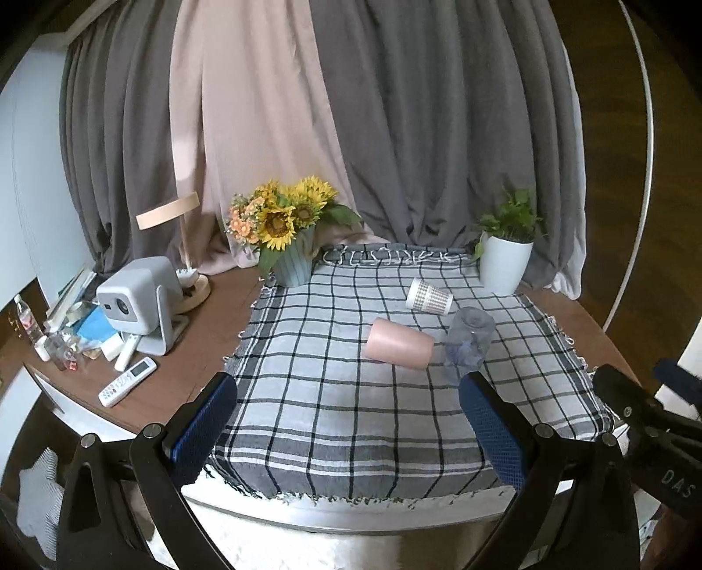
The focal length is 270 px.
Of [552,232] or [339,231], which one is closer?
[552,232]

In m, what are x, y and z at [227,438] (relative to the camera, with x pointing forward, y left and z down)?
(0.336, 0.180, 0.210)

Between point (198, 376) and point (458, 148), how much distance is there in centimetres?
77.4

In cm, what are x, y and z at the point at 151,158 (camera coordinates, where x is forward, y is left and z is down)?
(58.9, 61.1, -43.5)

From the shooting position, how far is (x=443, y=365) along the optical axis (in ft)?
1.465

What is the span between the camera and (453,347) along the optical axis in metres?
0.372

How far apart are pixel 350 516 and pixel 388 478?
0.259m

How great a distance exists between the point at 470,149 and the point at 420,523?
0.965 metres

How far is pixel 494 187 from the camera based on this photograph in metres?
0.619

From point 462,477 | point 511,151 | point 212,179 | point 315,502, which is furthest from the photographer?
point 212,179

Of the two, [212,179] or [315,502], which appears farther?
[212,179]

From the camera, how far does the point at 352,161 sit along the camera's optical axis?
27.07 inches

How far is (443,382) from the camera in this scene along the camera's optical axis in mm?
416

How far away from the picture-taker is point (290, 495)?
1.224ft

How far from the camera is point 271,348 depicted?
1.655 feet

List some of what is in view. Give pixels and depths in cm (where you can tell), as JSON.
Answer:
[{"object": "remote", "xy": [127, 382], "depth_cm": 39.3}, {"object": "clear cup", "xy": [468, 343]}, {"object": "sunflower vase", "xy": [290, 259], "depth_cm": 65.0}, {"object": "projector", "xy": [136, 298], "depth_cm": 40.1}, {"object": "checked cloth", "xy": [334, 404], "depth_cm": 39.5}, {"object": "white patterned paper cup", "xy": [429, 297], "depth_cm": 54.7}]

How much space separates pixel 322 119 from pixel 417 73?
11.40 inches

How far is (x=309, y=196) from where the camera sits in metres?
0.603
